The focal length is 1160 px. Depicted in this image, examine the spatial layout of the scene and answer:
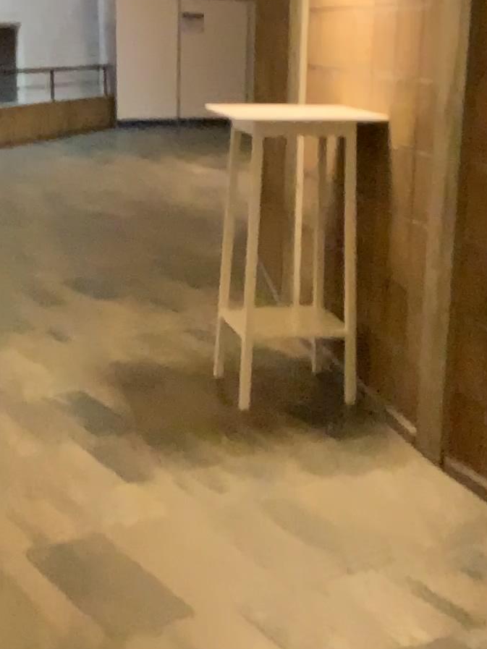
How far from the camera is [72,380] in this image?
4938mm

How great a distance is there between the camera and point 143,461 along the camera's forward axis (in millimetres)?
4087

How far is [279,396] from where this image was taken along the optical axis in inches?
188

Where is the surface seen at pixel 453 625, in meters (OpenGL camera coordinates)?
(0.54, -0.78, -3.01)

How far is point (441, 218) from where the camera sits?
3962mm

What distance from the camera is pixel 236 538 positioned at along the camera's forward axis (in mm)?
3500

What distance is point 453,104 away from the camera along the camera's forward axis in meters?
3.85

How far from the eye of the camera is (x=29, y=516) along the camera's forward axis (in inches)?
142

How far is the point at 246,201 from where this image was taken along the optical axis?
466cm

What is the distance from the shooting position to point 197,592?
315cm
